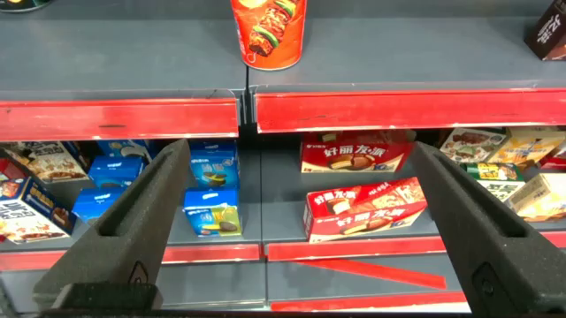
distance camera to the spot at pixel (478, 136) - 23.0 inches
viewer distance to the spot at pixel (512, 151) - 24.2 inches
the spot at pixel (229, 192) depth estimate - 20.2 inches
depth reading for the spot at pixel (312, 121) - 11.9 inches
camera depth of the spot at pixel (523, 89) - 11.9 inches
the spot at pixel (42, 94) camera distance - 11.2 inches
